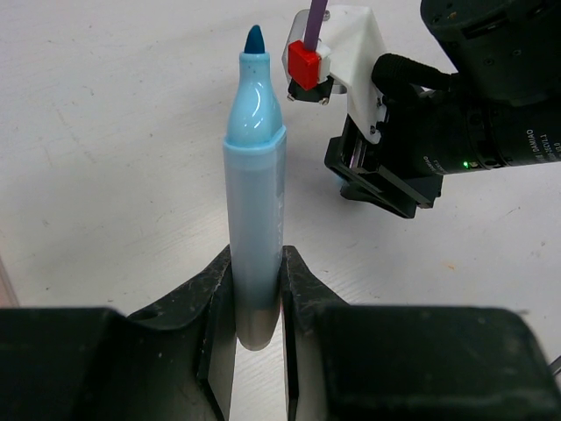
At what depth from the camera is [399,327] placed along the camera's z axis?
3.3 cm

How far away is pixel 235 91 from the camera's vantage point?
0.336 meters

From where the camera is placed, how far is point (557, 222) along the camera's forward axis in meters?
0.399

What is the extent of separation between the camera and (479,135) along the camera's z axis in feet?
0.615

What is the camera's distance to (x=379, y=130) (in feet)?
0.715

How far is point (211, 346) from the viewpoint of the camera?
7.2 cm

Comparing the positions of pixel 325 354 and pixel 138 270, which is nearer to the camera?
pixel 325 354

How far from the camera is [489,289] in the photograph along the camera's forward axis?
14.19 inches

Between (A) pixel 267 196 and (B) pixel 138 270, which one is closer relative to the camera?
(A) pixel 267 196

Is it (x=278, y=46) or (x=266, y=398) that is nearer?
(x=266, y=398)

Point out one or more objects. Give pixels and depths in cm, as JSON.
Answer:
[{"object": "uncapped blue marker", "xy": [255, 175], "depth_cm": 8.8}]

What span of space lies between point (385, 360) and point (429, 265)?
1.157ft

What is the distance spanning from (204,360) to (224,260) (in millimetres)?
56

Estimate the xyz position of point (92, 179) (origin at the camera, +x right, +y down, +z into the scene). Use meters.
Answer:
(-0.154, -0.029, 0.290)

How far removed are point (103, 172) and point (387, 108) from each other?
0.233 m

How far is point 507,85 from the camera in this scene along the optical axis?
0.480ft

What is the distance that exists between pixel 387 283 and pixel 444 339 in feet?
1.055

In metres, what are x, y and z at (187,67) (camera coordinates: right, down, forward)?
(-0.083, -0.141, 0.329)
